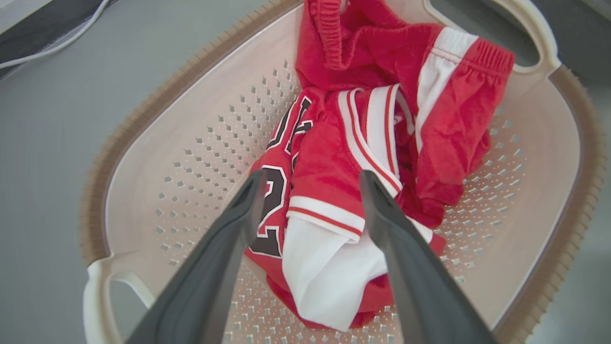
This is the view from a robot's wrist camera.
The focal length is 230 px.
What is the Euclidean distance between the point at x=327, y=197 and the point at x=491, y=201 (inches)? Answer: Just about 4.9 in.
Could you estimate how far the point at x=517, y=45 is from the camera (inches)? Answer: Roughly 5.6 in from the viewpoint.
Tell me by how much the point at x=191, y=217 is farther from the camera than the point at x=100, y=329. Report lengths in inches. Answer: It's 4.0 in farther away.
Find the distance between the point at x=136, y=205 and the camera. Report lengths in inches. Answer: Estimated at 5.3 in.
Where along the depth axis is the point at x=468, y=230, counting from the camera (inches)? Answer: Close to 6.8 in.
